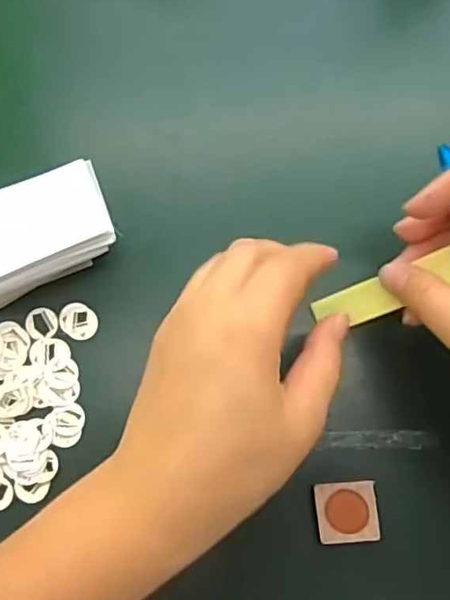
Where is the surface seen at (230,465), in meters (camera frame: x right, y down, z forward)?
(0.001, 0.063, 0.220)

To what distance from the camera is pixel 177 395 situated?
0.739 ft

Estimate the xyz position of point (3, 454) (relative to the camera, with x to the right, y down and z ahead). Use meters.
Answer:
(-0.119, 0.083, 0.295)

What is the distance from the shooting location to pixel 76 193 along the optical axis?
288 millimetres

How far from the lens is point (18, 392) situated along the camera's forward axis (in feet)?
0.981

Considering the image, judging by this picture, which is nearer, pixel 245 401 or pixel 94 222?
pixel 245 401

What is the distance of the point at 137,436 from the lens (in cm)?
23.4

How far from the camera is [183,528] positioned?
0.707 ft

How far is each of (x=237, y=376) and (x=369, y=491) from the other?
123 millimetres

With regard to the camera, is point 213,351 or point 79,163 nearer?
point 213,351

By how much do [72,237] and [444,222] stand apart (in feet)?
0.587

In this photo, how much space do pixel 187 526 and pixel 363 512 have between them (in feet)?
0.383

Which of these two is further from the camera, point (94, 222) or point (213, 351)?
point (94, 222)

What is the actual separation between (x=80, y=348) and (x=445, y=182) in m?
0.195

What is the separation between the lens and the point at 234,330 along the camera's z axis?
222 millimetres

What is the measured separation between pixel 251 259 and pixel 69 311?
11.8 centimetres

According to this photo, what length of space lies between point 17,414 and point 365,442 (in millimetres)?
185

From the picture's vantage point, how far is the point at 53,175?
28.8cm

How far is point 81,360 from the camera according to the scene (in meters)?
0.312

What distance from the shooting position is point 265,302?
0.231 metres

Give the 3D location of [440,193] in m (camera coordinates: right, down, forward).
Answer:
(0.091, -0.045, 0.265)
